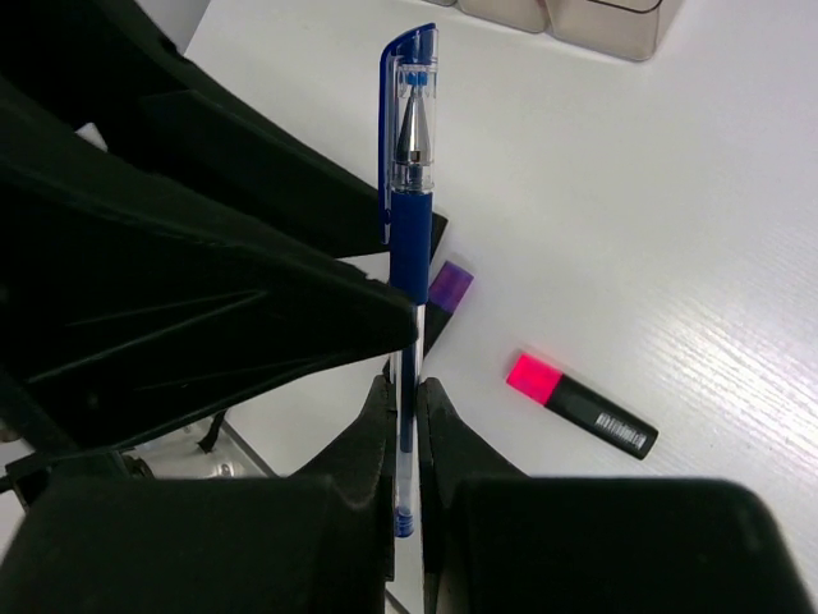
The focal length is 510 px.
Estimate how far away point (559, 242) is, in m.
0.367
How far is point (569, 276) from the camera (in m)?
0.363
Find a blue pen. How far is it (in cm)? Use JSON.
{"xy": [410, 56], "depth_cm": 10.8}
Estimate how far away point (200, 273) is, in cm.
9.8
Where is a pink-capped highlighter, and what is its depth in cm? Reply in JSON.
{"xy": [538, 380], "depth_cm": 35.8}
